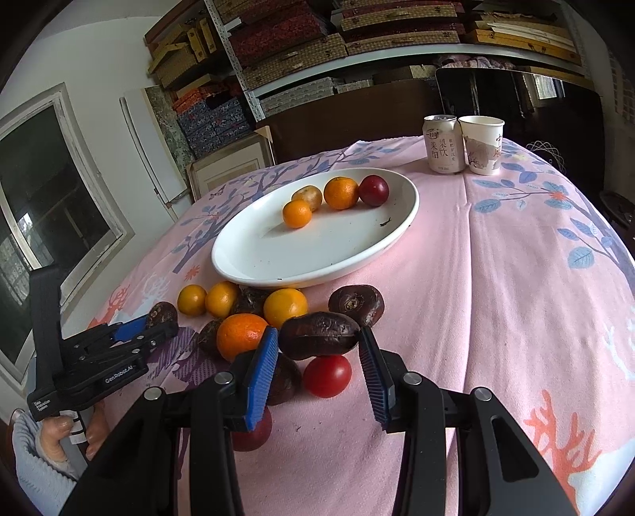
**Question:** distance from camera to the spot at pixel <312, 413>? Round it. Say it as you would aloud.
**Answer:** Fourteen centimetres

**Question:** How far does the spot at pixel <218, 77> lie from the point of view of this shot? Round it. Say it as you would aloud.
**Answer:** One hundred twenty centimetres

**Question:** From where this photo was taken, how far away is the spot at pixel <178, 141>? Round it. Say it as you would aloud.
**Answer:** One hundred twenty-eight centimetres

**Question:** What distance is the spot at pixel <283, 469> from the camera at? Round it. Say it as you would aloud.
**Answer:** Twelve centimetres

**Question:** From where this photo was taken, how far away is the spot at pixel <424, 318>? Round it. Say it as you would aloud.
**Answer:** Seventeen centimetres

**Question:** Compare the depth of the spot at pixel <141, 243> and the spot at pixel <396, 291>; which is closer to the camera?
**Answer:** The spot at pixel <396, 291>

